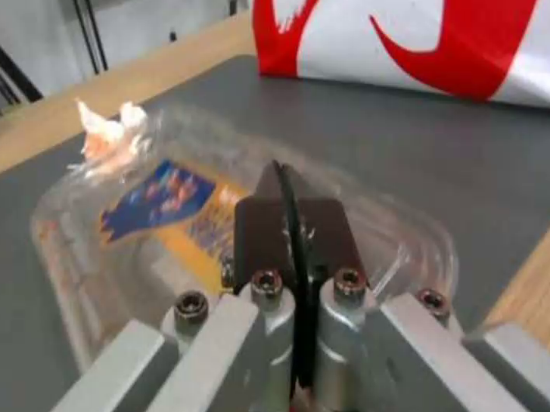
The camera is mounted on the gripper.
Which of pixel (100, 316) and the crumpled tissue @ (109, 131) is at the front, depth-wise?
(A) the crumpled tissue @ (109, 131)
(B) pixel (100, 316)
(B)
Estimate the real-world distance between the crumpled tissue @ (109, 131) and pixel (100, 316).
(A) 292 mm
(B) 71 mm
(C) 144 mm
(C)
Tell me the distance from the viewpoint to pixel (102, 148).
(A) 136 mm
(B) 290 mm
(B)
